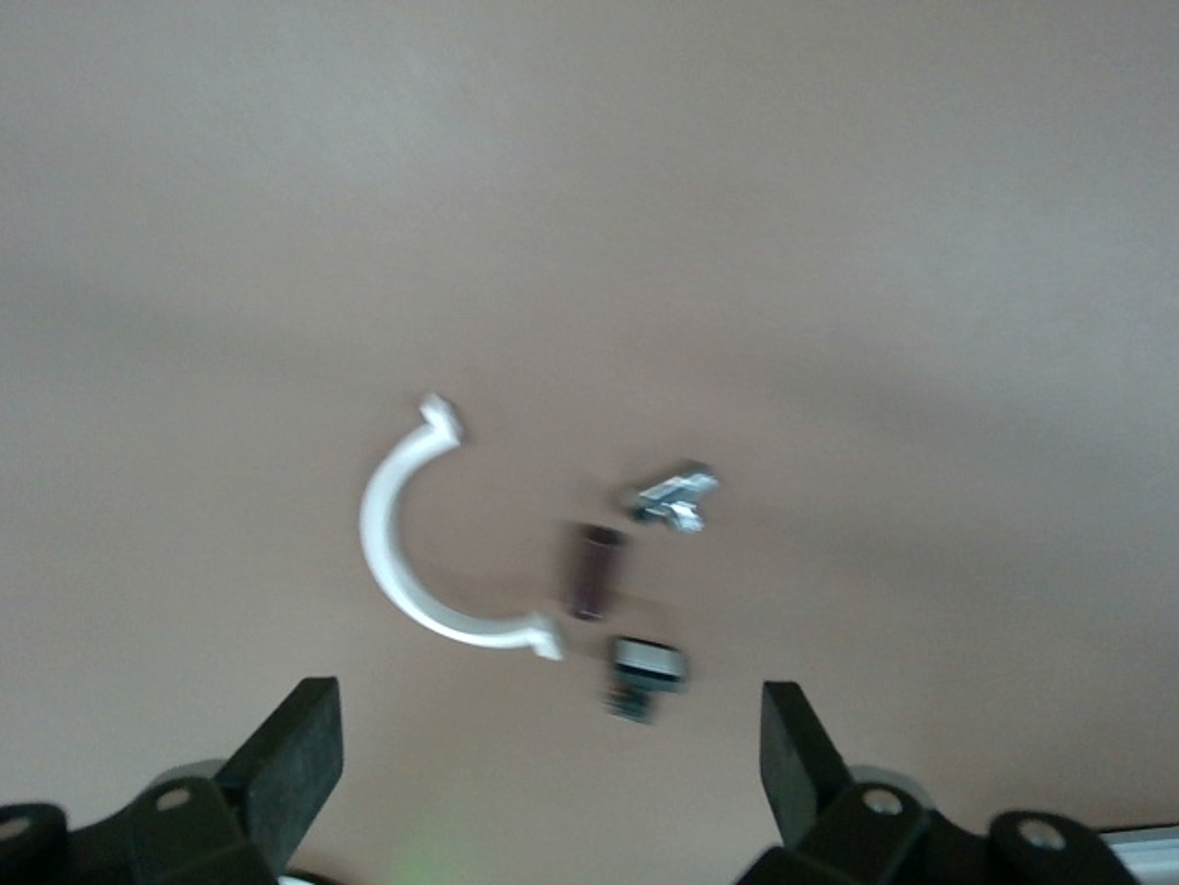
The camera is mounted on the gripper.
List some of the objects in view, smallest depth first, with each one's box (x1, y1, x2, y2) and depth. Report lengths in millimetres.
- white curved plastic handle: [359, 393, 562, 660], 467 mm
- shiny silver metal part: [625, 463, 718, 533], 479 mm
- dark brown cylinder: [569, 525, 626, 620], 482 mm

